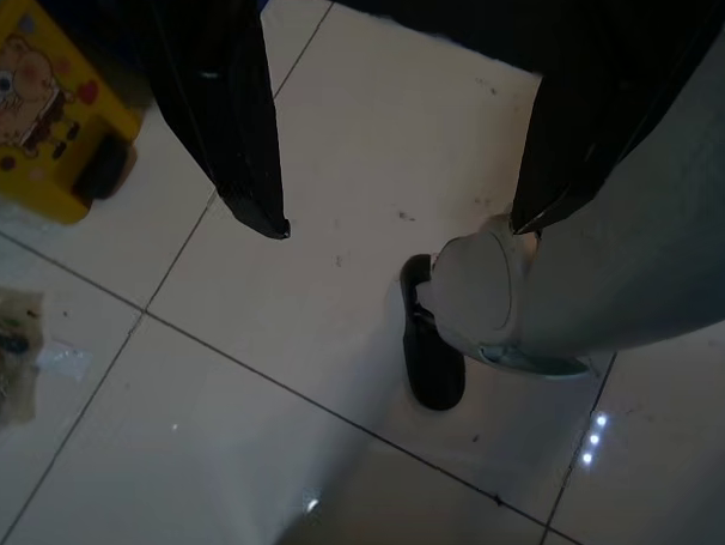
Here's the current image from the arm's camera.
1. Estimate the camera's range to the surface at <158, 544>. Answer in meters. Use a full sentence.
Relative to the camera, the surface at <158, 544> sits at a depth of 0.549 meters.
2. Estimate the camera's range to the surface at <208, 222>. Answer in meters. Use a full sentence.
Relative to the camera, the surface at <208, 222> sits at a depth of 0.662 meters.
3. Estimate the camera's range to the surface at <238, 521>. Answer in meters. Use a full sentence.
Relative to the camera, the surface at <238, 521> sits at a depth of 0.550 meters.
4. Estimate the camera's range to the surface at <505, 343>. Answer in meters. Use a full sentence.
Relative to the camera, the surface at <505, 343> sits at a depth of 0.263 meters.
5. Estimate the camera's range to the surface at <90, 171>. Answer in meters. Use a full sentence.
Relative to the camera, the surface at <90, 171> sits at a depth of 0.657 meters.
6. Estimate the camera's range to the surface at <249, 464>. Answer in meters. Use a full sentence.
Relative to the camera, the surface at <249, 464> sits at a depth of 0.568 meters.
